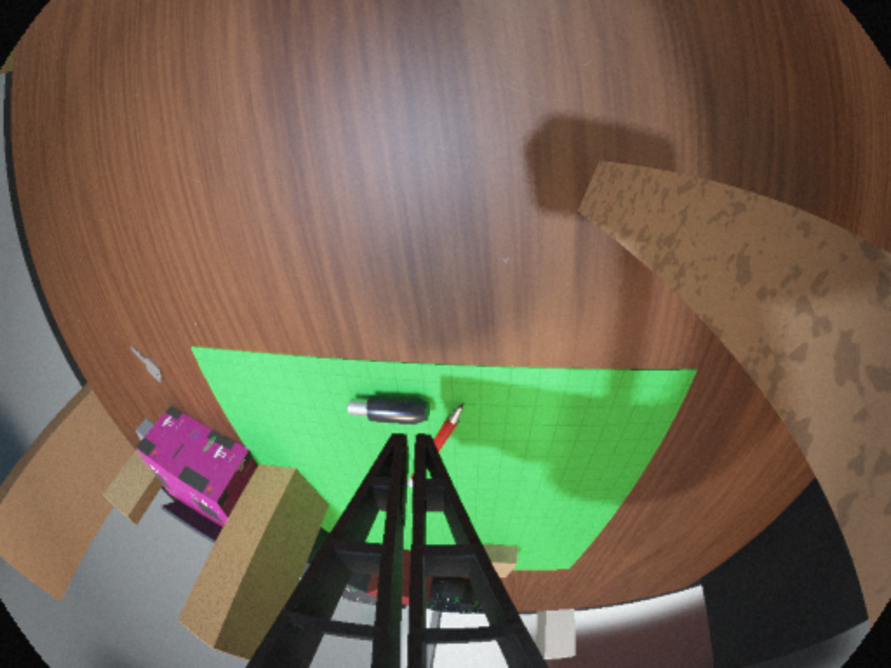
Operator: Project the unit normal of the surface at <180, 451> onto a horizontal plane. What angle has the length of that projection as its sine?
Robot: approximately 90°
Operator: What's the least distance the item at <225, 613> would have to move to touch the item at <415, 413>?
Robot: approximately 12.3 centimetres
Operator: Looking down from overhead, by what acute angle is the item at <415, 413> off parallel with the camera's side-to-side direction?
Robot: approximately 5°
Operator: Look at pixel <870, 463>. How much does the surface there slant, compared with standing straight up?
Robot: approximately 0°
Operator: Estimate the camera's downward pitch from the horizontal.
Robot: approximately 57°
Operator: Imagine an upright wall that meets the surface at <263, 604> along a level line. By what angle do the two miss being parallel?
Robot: approximately 0°
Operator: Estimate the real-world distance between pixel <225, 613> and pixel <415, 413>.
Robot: approximately 20.7 centimetres
